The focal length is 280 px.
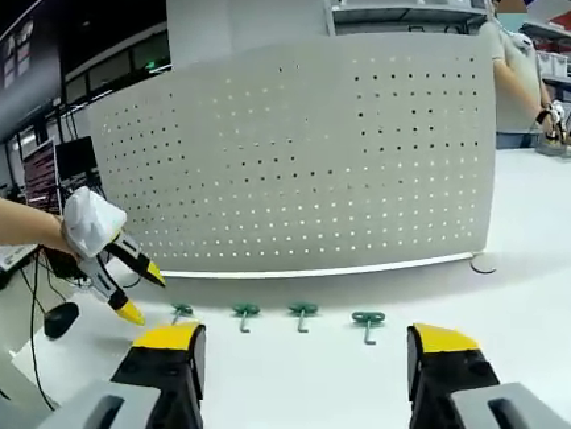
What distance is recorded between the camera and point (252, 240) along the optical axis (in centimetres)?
46.4

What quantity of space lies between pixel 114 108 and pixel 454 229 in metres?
0.626

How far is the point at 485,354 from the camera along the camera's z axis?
0.235 meters

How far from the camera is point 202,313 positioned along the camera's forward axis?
41.6 cm

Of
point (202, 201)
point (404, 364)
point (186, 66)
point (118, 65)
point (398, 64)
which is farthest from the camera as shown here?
point (118, 65)

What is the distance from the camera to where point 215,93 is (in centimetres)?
37.3

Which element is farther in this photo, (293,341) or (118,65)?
(118,65)

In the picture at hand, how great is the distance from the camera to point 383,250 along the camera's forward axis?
1.421 feet

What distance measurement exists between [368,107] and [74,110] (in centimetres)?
518.8

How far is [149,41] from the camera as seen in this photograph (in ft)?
10.033

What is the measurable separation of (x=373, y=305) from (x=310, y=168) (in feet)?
0.721

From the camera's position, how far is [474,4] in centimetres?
155.8

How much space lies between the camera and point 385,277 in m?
0.424

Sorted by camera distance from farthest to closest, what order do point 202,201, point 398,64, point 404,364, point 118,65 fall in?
point 118,65 → point 202,201 → point 398,64 → point 404,364

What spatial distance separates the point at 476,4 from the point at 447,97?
2626 mm

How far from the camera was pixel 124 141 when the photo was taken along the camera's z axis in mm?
430

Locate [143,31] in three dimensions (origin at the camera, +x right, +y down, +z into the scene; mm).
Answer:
(-2084, -2546, 2942)

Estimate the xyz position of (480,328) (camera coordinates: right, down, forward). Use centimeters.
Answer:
(24.8, 15.3, 27.4)

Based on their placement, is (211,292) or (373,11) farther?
(373,11)

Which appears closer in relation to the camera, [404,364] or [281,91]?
[404,364]

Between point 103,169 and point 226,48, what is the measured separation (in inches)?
98.27

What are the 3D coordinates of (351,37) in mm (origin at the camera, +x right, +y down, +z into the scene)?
(86, -237, 312)

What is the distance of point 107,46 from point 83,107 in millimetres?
1099
